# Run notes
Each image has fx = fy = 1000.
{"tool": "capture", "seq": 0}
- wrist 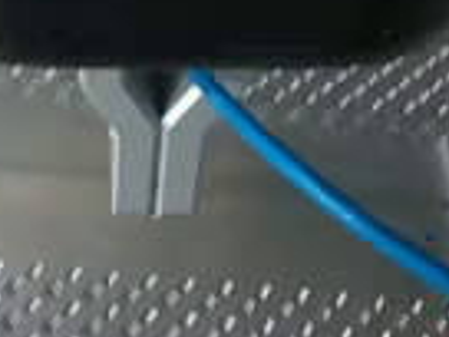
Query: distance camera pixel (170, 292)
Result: 51.8 centimeters
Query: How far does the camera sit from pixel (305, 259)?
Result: 54.8 centimeters
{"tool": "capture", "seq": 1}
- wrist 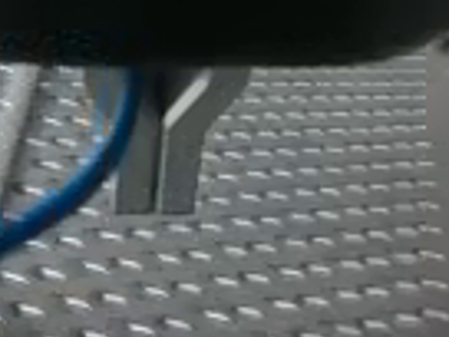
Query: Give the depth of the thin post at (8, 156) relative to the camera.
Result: 21.7 centimeters
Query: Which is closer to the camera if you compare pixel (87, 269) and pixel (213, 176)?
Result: Pixel (87, 269)
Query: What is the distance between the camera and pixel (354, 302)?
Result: 34.1 centimeters
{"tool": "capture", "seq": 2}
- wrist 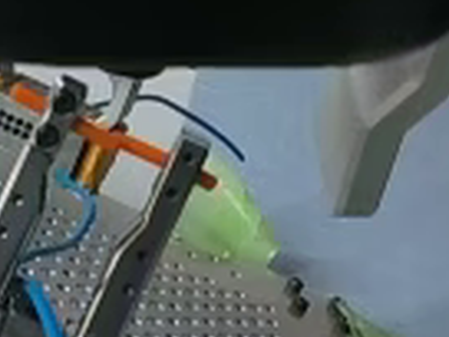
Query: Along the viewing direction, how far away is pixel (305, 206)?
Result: 82.0 centimeters
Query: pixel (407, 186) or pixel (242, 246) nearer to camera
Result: Pixel (242, 246)
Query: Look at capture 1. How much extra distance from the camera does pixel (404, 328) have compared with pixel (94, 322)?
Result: 5.3 centimeters
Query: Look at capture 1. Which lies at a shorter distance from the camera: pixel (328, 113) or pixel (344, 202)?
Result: Pixel (344, 202)
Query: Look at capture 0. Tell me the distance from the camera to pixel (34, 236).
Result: 52.1 centimeters
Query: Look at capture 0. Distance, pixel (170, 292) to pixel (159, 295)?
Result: 0.6 centimeters
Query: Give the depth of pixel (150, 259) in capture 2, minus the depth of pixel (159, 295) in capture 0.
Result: -33.3 centimeters
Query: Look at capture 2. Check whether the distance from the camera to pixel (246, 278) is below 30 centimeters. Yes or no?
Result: No
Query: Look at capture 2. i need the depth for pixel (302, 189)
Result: 84.8 centimeters
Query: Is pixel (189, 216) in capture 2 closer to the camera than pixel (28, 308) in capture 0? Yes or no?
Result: No
